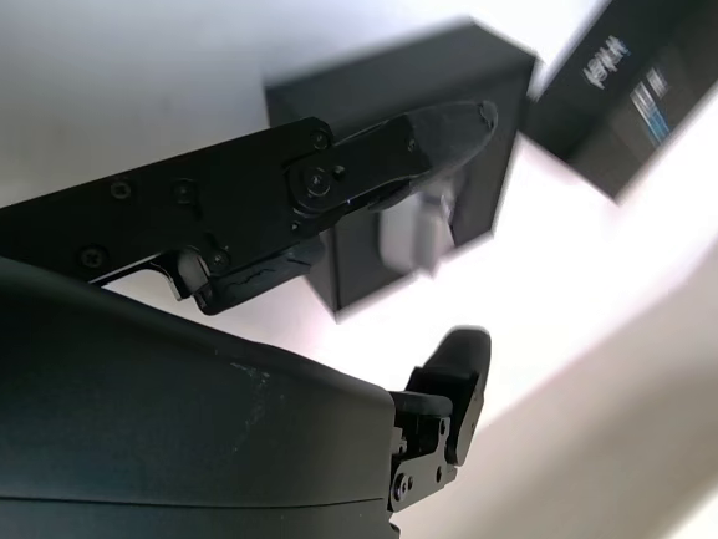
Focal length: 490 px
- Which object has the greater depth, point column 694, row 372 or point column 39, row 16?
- Of point column 694, row 372 and point column 39, row 16, the one with the larger depth is point column 694, row 372.
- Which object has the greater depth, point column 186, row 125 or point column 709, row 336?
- Of point column 186, row 125 and point column 709, row 336, the one with the larger depth is point column 709, row 336.
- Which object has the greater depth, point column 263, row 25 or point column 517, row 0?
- Of point column 263, row 25 and point column 517, row 0, the one with the larger depth is point column 517, row 0.
